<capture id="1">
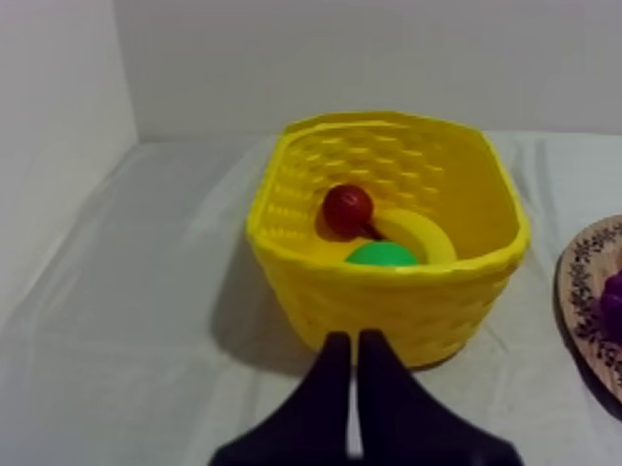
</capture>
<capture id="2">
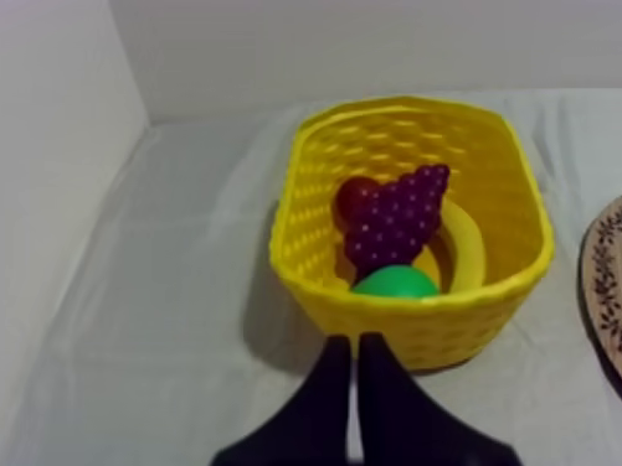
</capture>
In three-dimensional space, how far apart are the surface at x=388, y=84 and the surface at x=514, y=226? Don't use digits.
thirty-six centimetres
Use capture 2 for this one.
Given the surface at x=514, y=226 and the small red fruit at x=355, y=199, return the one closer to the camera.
the surface at x=514, y=226
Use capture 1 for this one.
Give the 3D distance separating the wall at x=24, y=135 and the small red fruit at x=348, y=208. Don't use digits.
thirty-five centimetres
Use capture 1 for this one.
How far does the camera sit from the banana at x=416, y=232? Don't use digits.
forty-three centimetres
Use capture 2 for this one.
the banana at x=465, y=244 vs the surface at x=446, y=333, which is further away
the banana at x=465, y=244
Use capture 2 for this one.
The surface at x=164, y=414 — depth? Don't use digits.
thirty-five centimetres
